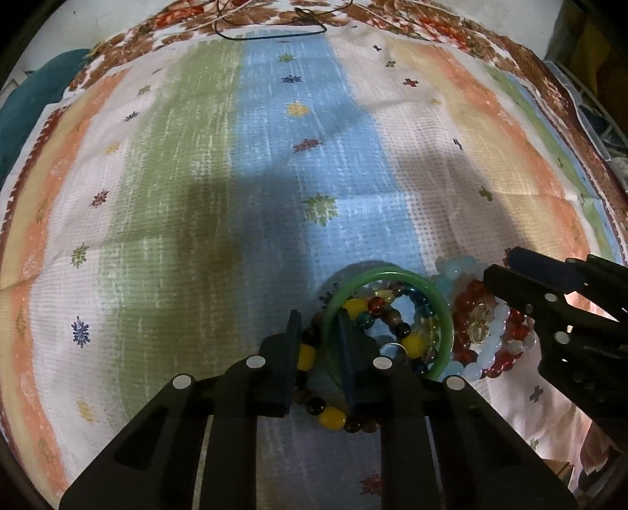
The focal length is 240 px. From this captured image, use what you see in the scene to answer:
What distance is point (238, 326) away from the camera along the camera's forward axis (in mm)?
121

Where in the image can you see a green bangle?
(392, 272)

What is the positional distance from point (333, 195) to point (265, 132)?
8.2 centimetres

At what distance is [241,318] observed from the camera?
0.123 meters

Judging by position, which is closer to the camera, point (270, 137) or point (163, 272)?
point (163, 272)

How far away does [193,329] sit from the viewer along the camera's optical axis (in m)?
0.117

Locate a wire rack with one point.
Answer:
[605,114]

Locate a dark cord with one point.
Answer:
[274, 35]

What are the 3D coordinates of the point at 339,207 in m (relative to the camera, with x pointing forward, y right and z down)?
(0.148, 0.013, -0.032)

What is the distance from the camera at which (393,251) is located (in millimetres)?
141

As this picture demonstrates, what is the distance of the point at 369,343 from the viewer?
0.296 feet

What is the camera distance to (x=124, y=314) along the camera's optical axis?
113 millimetres

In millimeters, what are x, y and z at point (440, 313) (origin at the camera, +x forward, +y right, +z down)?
(119, 68, 30)

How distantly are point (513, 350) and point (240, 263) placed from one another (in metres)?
0.192

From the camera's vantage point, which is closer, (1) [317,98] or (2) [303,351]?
(2) [303,351]

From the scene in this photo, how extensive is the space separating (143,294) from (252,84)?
22.1 cm

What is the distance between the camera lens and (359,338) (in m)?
0.094

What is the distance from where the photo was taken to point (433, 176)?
0.537ft

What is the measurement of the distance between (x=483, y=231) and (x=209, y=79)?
314 millimetres

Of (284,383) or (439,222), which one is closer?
(284,383)
